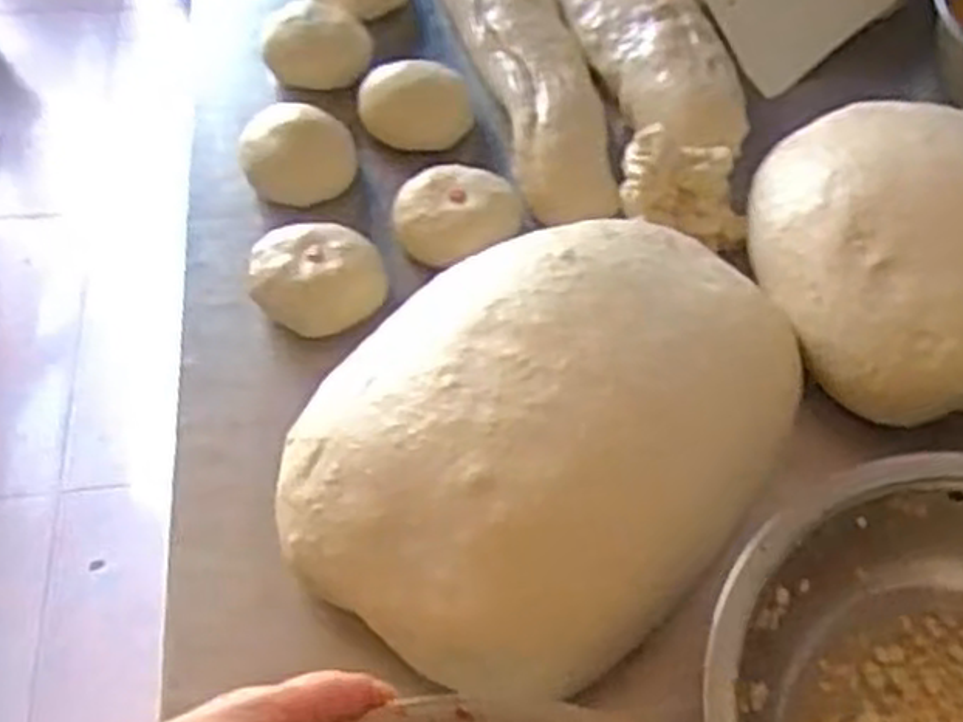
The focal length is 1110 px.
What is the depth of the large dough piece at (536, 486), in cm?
61.8
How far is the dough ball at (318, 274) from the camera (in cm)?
70.5
